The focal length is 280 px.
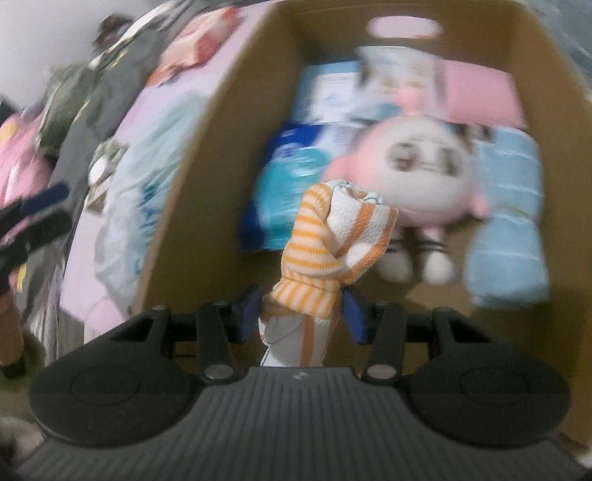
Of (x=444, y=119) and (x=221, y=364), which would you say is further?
(x=444, y=119)

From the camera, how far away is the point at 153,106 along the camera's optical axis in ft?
1.507

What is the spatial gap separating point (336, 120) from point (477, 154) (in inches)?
5.57

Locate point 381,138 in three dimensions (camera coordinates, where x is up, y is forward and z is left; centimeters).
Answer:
(6.2, 18.3, -5.8)

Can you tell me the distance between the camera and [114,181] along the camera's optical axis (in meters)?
0.236

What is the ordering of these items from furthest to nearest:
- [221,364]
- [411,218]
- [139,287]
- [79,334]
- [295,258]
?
[79,334]
[411,218]
[139,287]
[295,258]
[221,364]

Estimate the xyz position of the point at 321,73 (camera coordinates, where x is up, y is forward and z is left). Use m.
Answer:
(0.187, 0.300, -0.026)

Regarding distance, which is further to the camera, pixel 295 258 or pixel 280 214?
pixel 280 214

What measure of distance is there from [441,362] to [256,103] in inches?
9.72

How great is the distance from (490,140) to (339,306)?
0.643ft

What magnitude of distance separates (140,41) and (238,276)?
2.292 ft

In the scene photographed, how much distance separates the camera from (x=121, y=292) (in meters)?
0.210

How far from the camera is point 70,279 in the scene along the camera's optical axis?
0.365 meters

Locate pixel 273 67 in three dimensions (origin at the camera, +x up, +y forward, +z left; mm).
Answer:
(165, 252, 28)

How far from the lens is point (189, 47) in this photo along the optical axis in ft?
1.419

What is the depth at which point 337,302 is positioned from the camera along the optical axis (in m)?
0.125

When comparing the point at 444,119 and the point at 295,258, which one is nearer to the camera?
the point at 295,258

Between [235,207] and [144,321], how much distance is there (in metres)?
0.157

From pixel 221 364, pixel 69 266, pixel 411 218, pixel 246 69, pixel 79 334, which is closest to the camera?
pixel 221 364

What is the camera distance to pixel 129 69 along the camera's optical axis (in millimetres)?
477

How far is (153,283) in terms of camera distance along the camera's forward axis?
15.7 centimetres

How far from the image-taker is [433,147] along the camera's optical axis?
0.166 metres

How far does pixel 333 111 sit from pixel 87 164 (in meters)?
0.484
